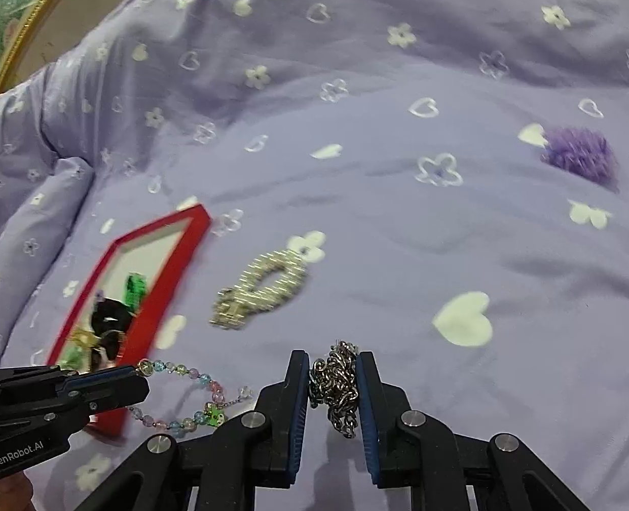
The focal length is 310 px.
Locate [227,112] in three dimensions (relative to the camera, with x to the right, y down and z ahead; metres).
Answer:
(-0.155, -0.256, 0.501)

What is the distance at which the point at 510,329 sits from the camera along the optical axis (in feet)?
0.492

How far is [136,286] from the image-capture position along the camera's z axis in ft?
1.082

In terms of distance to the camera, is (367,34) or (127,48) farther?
(127,48)

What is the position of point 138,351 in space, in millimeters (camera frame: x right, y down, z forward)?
(-161, 83, 242)

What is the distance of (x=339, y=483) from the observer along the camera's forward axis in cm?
12.4

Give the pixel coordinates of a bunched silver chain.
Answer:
(334,388)

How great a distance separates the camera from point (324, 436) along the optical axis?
0.486ft

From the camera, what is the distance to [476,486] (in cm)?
5.6

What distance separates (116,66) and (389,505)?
80.0 cm

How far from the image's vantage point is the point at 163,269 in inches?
11.72

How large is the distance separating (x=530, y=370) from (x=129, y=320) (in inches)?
13.57

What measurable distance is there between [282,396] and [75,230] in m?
0.832

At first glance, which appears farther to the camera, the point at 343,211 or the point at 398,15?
the point at 398,15

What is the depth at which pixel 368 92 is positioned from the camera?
407mm

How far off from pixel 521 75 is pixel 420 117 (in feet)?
0.570

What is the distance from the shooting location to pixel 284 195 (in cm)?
34.0

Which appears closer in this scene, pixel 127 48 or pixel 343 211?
pixel 343 211
